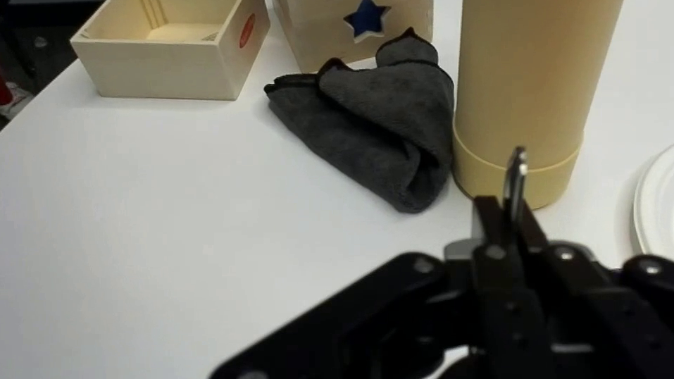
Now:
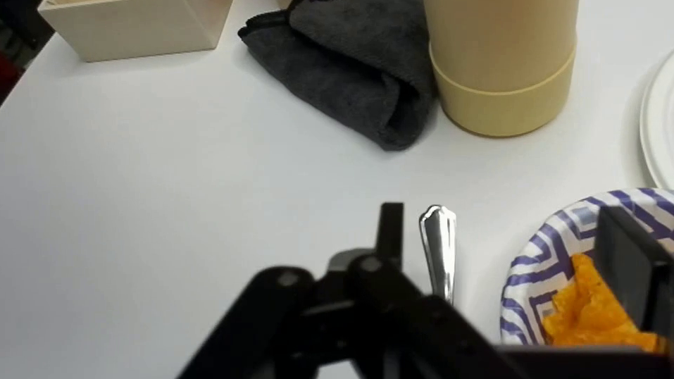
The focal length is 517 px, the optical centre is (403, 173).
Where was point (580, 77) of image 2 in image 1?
[578, 166]
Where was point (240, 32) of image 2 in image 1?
[266, 88]
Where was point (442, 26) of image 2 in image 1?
[475, 105]
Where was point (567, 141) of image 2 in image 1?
[567, 221]
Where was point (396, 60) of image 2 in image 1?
[420, 130]
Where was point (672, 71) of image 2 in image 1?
[660, 171]
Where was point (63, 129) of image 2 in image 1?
[72, 157]
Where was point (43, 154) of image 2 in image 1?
[47, 178]
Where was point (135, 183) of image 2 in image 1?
[144, 217]
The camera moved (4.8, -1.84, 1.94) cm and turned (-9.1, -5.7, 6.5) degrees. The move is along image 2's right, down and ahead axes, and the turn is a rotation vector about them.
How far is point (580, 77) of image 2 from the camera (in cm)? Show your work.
Same point in image 1: (578, 166)
Lens distortion: small
Corrected for the turn = (578, 166) rotated by (9.1, 5.7, -6.5) degrees = (635, 57)
Shift in x = 635 − 580 = 55 px
Pixels from centre = 635 − 403 = 232 px
Depth = (focal length × move right − pixels from centre × move ahead) / shift = (517 × 4.8 − 232 × 1.94) / 55 = (2481.6 − 450.08) / 55 = 2031.52 / 55 = 36.9 cm
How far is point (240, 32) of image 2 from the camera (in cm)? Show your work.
Same point in image 1: (266, 88)
Lens distortion: small
Corrected for the turn = (266, 88) rotated by (9.1, 5.7, -6.5) degrees = (302, 17)
Shift in x = 302 − 240 = 62 px
Pixels from centre = 302 − 403 = -101 px
Depth = (focal length × move right − pixels from centre × move ahead) / shift = (517 × 4.8 − (-101) × 1.94) / 62 = (2481.6 − (-195.94)) / 62 = 2677.54 / 62 = 43.2 cm
